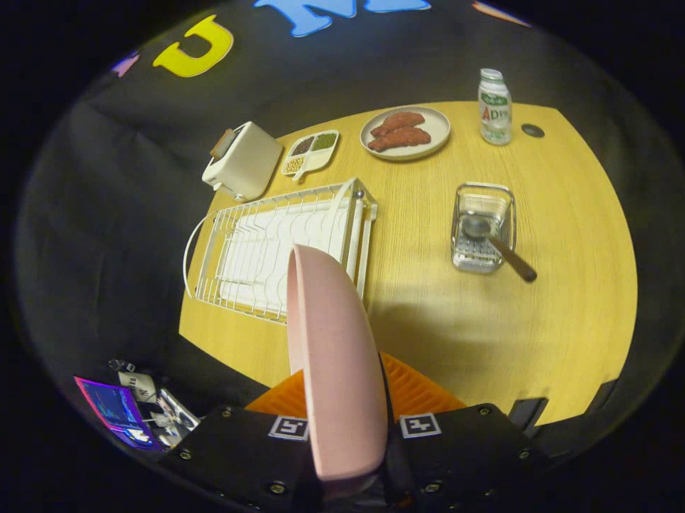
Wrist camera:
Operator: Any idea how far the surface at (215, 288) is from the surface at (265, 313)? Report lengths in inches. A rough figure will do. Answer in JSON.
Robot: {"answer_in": 9}
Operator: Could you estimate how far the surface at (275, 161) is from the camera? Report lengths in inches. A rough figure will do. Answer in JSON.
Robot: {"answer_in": 24}
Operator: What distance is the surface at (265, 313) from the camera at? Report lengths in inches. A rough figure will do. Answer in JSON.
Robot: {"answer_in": 18}
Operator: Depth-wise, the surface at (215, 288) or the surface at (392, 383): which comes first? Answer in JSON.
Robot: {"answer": "surface at (392, 383)"}
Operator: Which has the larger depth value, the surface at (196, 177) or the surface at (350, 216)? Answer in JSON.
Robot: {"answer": "surface at (196, 177)"}
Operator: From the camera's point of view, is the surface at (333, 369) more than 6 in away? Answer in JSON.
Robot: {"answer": false}
